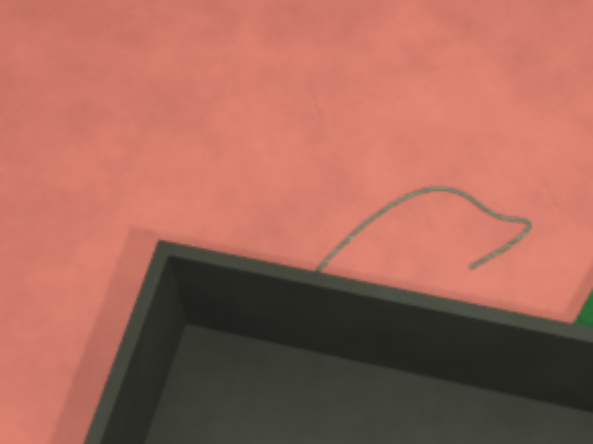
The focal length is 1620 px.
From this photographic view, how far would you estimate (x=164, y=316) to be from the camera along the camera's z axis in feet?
4.348

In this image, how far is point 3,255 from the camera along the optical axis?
1.454m

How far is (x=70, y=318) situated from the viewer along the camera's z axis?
141.5 centimetres

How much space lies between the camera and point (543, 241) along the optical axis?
142.4cm
